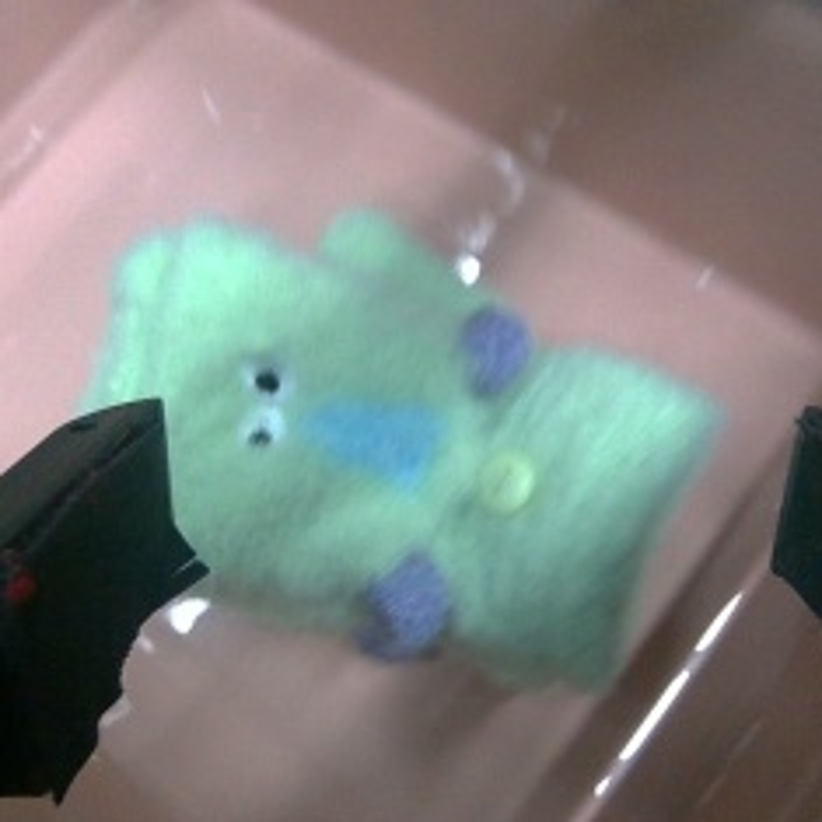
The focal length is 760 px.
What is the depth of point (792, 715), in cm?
14.0
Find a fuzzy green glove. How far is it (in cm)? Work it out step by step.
Position in the image: (435, 470)
Edges: (110, 328), (643, 551)
Span in the image = sqrt((643 - 110)**2 + (551 - 328)**2) = 578 px
Physical span ~ 10.3 cm
Distance = focal length * physical span / span in the image = 760 * 10.3 / 578 = 13.5 cm
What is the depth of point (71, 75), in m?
0.220
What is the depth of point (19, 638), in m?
0.064
